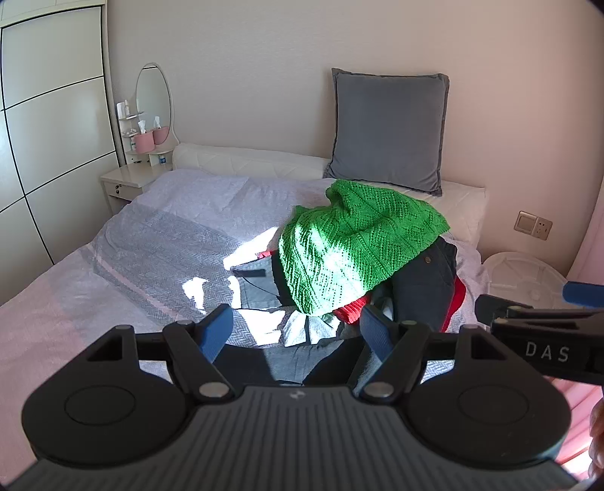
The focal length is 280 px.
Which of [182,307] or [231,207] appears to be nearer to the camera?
[182,307]

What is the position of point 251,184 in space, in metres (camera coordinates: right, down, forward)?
(-0.165, -0.212, 1.001)

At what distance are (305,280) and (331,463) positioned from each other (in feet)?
2.087

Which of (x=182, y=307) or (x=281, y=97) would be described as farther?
(x=281, y=97)

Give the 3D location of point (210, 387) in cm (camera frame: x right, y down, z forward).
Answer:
(-2.1, 3.6, 6.1)

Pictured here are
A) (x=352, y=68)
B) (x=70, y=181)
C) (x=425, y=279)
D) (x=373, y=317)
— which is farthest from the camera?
(x=70, y=181)

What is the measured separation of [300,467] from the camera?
3.9 centimetres

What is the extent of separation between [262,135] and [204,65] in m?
0.524

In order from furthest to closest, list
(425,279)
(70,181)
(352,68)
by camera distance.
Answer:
(70,181), (352,68), (425,279)

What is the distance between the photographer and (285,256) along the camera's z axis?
75.0cm

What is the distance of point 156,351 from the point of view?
3.28 inches

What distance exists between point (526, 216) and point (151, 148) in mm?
2076

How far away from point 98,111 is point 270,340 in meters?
2.038

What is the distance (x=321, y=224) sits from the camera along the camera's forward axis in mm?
697

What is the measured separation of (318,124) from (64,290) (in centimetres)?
124.9

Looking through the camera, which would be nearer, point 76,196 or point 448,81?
point 448,81

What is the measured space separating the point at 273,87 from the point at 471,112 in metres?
0.837

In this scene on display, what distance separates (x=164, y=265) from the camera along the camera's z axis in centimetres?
89.3

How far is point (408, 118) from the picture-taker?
869 mm

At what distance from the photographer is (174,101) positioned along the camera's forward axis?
1.399m

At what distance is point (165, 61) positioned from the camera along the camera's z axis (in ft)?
4.205

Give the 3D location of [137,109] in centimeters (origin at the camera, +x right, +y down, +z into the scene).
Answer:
(-111.5, -92.5, 157.6)

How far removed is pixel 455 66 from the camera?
29.52 inches
